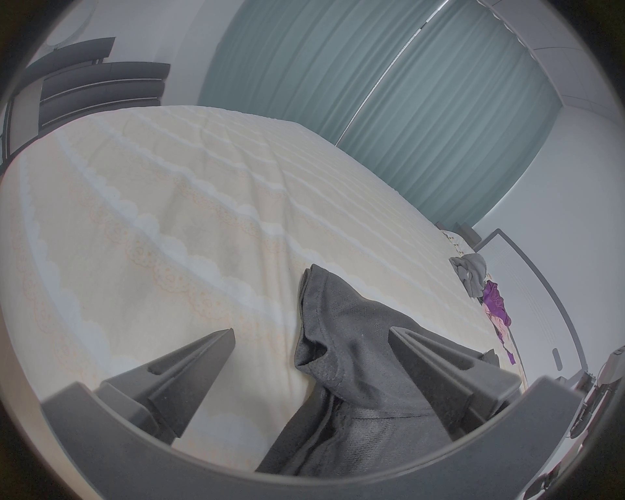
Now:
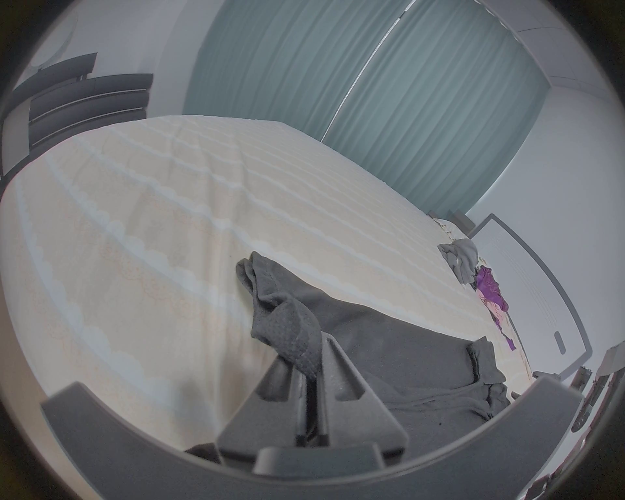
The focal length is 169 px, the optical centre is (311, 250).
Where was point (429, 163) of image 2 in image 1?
[441, 175]
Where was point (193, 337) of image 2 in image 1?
[261, 363]
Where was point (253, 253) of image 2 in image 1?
[313, 265]
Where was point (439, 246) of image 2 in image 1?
[451, 259]
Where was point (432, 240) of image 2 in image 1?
[444, 253]
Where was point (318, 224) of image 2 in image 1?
[356, 234]
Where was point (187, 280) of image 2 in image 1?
[245, 295]
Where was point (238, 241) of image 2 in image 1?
[290, 250]
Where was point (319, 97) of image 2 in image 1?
[336, 101]
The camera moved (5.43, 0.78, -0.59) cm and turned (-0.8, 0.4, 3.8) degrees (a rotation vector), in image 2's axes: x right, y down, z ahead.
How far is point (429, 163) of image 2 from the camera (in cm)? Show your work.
Same point in image 1: (441, 175)
Lens distortion: too large to triangulate
Estimated depth ≈ 124.4 cm
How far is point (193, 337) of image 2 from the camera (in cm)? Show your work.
Same point in image 1: (261, 363)
Lens distortion: too large to triangulate
Estimated depth ≈ 9.2 cm
